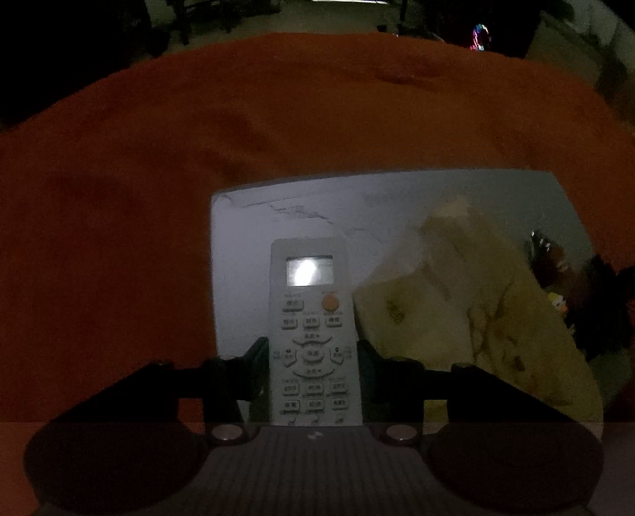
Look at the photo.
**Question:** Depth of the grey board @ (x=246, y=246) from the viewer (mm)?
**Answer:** 183 millimeters

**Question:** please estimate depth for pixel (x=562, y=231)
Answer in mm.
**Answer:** 193 millimeters

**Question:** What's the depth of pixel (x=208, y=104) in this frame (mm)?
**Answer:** 299 millimeters

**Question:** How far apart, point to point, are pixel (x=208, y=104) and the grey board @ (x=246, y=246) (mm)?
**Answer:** 234 millimeters

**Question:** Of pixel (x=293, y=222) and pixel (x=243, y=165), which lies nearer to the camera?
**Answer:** pixel (x=293, y=222)

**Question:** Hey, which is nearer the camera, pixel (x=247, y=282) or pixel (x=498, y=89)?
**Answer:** pixel (x=247, y=282)

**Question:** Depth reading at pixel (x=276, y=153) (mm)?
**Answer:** 259 millimeters

